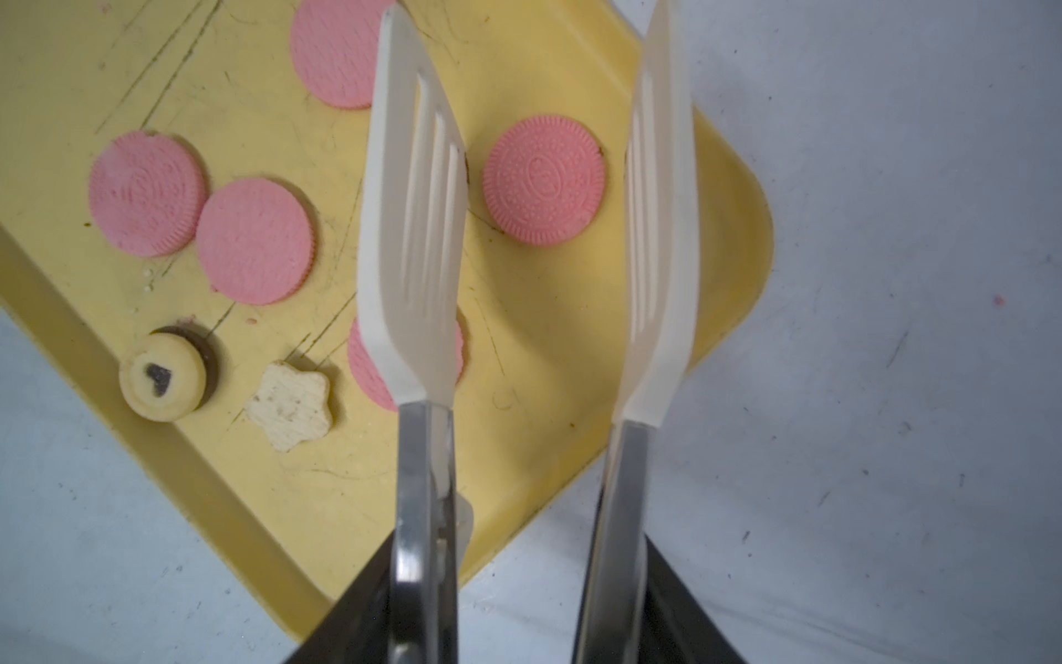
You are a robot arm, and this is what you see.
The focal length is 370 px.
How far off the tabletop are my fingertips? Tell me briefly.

I'd estimate 1.9 inches.

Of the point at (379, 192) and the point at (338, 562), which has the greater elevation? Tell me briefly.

The point at (379, 192) is higher.

